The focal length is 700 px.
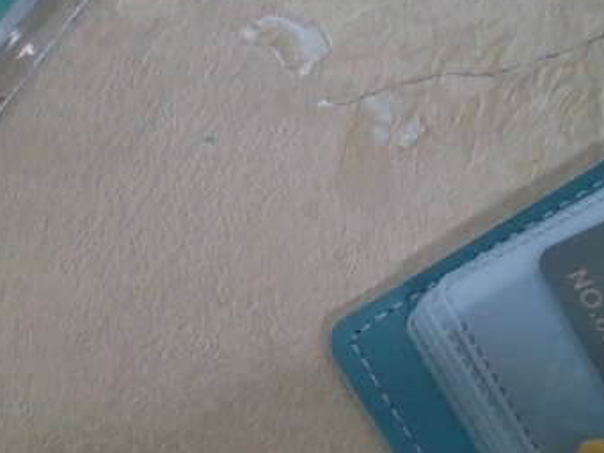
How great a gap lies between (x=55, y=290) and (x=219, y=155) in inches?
1.44

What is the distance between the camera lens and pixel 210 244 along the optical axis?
0.117m

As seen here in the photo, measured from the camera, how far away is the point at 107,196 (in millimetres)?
118

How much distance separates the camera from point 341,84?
0.397ft

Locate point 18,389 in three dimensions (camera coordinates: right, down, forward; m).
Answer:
(-0.048, 0.028, 0.113)

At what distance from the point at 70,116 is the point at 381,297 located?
0.063 metres

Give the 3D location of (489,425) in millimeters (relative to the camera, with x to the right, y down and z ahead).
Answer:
(27, 29, 105)

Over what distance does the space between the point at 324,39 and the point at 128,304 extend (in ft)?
0.187

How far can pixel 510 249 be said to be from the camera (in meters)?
0.108

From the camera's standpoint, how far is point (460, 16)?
0.123 meters

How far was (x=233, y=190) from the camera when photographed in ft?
0.387

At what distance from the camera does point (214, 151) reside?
0.119 metres

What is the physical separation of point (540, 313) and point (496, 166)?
1.02 inches

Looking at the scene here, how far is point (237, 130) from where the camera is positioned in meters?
0.120

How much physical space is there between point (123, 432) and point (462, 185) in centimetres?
6.9

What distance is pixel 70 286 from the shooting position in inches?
4.54

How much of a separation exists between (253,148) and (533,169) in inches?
1.81

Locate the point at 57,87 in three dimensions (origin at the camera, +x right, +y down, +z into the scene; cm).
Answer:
(-4.4, -2.5, 12.1)
